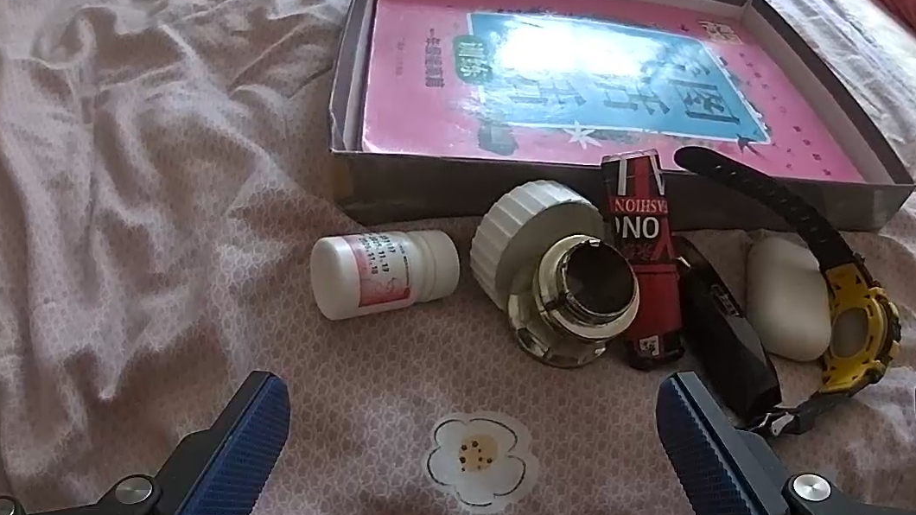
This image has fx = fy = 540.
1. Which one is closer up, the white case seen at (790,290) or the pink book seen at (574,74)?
I'd say the white case.
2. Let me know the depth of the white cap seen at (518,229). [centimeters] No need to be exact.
It's 18 cm away.
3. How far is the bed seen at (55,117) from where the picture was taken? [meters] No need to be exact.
About 0.22 m.
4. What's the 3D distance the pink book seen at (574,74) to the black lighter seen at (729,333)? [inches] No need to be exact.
Just about 7 in.
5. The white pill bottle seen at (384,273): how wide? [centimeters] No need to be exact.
Maybe 3 cm.
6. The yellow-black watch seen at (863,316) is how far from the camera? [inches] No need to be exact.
Close to 8 in.
